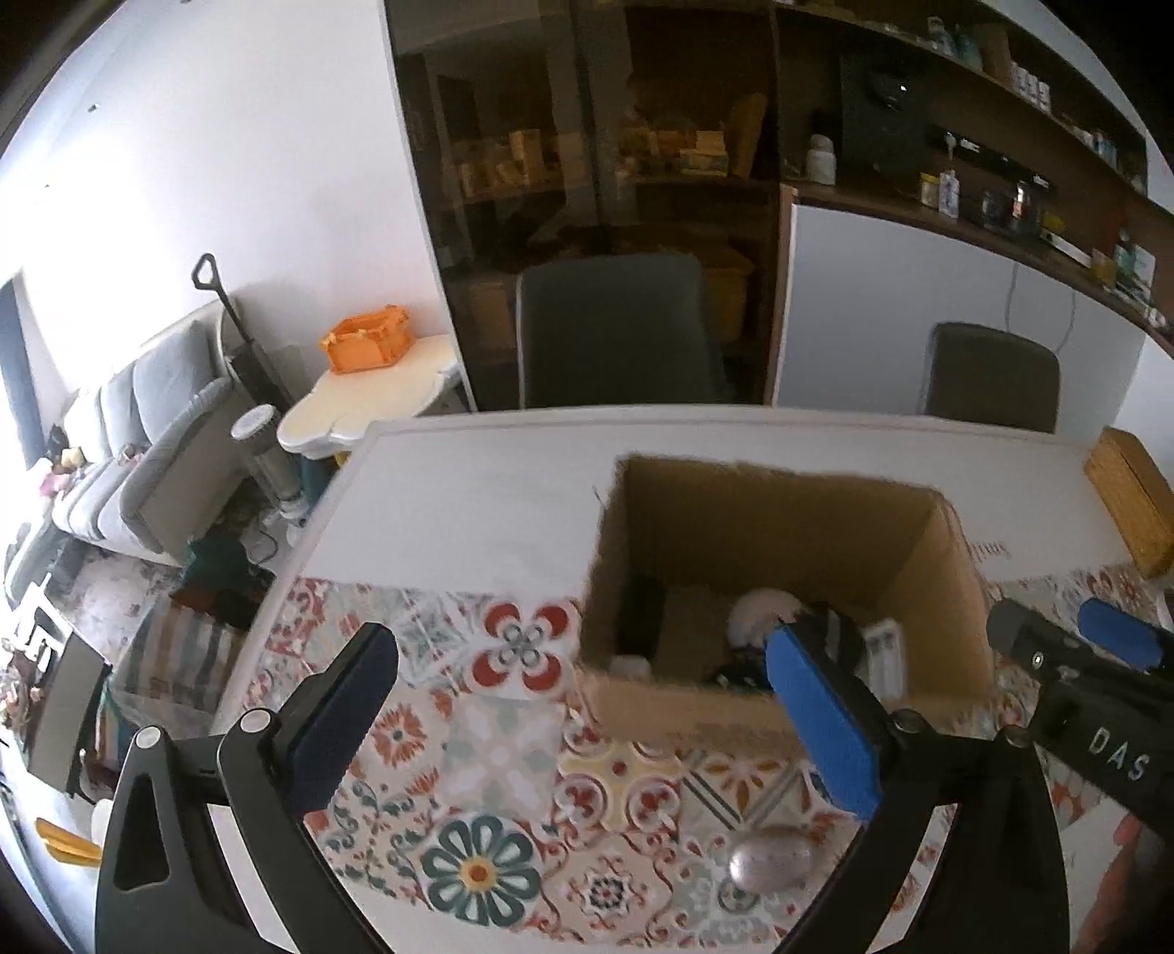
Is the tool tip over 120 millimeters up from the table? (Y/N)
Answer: Y
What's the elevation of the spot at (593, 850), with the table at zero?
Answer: 0 millimeters
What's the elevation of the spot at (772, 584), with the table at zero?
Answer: 31 millimeters
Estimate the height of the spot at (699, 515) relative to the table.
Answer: 108 millimeters
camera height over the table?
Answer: 346 millimeters
